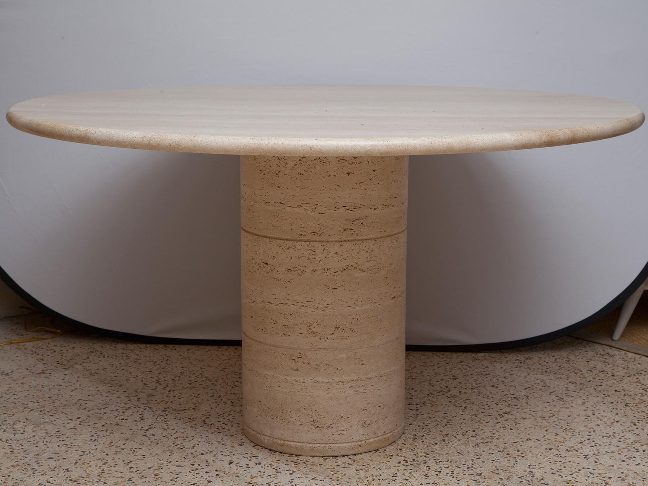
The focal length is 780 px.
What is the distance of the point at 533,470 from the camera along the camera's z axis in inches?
80.2

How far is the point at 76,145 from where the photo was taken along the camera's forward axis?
2.95 meters

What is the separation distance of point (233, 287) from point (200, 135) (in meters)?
1.71

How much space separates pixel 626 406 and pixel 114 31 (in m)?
2.18

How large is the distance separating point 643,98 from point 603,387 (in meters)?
1.06

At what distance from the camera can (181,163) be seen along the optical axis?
2.95 meters

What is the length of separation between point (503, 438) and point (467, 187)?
1015mm

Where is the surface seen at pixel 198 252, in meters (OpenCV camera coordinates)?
(-0.48, 0.03, 3.00)

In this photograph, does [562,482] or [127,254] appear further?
[127,254]

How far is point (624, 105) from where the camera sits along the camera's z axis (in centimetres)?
197

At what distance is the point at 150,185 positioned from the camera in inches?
116

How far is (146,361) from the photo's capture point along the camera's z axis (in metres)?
2.87

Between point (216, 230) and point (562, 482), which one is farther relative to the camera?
point (216, 230)

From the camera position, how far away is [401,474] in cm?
202

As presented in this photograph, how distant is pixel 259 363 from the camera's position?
2.14 m

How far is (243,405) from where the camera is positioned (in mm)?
2275

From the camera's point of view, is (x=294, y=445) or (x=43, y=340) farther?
(x=43, y=340)

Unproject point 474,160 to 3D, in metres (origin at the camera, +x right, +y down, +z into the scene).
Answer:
(0.56, -0.31, 2.90)

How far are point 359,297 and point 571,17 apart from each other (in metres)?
1.43

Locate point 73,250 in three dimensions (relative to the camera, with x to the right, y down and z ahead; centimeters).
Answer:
(-97, 3, 303)

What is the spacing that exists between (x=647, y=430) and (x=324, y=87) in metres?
1.48
